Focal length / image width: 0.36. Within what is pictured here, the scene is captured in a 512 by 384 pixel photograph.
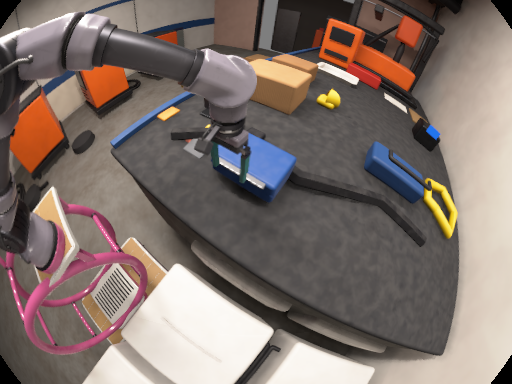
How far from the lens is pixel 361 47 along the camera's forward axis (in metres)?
1.484

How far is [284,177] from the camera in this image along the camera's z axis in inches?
21.13

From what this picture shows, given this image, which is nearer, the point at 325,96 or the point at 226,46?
the point at 325,96

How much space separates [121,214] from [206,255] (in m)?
1.170

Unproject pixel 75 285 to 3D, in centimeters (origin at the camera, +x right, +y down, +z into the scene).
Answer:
(-169.8, 88.0, 94.2)

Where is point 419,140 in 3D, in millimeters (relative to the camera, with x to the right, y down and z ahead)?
(1308, -412, 1005)

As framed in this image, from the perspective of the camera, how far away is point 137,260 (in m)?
0.696

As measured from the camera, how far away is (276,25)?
3898 millimetres

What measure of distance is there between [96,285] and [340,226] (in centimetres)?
154.9

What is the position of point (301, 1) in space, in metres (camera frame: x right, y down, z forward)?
(1.273, -5.328, 2.981)

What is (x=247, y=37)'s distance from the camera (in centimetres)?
409.4

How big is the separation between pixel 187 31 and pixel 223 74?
600.2 cm

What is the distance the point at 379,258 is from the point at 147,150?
1.012 m

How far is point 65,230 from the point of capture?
1.172ft

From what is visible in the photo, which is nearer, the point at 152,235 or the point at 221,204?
the point at 221,204

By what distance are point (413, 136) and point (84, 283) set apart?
3120mm

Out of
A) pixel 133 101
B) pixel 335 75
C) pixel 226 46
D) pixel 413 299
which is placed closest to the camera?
pixel 413 299

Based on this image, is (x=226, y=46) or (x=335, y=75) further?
(x=226, y=46)

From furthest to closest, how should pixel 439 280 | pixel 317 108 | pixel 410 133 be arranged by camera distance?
pixel 410 133 > pixel 317 108 > pixel 439 280

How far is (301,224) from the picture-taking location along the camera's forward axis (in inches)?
22.46

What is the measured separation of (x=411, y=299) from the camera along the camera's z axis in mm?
431

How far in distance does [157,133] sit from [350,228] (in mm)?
902

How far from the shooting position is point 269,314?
3.743ft
